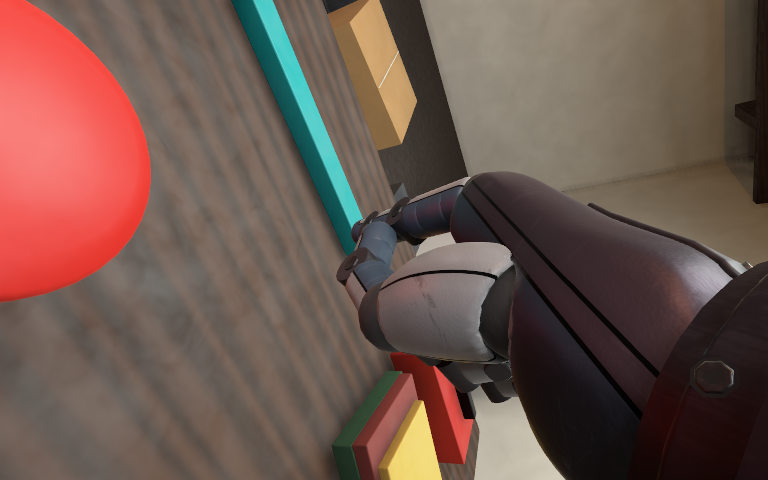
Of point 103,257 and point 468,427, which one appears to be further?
point 468,427

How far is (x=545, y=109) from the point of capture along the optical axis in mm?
4352

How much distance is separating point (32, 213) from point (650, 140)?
199.26 inches

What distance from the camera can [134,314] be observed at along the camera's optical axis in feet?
0.866

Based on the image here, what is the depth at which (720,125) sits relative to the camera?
13.043 feet

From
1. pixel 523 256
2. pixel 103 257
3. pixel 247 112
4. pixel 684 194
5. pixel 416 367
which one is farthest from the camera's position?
pixel 684 194

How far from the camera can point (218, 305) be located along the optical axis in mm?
325

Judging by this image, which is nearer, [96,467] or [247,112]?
[96,467]

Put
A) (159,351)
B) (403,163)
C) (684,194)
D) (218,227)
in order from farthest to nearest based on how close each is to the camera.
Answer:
(684,194) → (403,163) → (218,227) → (159,351)

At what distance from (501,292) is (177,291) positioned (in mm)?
277

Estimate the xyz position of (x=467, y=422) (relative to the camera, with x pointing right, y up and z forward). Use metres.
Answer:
(0.132, -0.289, 0.657)

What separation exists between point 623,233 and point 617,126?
4921 millimetres

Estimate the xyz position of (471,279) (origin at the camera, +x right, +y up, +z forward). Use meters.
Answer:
(0.016, -0.007, 0.078)

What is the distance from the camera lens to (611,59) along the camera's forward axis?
12.985 ft

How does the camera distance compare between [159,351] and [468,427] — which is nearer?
[159,351]

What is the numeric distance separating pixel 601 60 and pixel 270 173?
4515mm

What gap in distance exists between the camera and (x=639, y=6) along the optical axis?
3.694 meters

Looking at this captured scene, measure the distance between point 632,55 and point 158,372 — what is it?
186.93 inches

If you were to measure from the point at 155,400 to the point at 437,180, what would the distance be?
3619mm

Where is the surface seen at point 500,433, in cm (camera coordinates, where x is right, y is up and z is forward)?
(67.8, -112.6, 241.8)

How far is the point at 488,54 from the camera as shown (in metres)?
4.242

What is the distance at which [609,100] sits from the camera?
4139 millimetres

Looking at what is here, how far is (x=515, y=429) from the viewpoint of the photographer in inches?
94.77
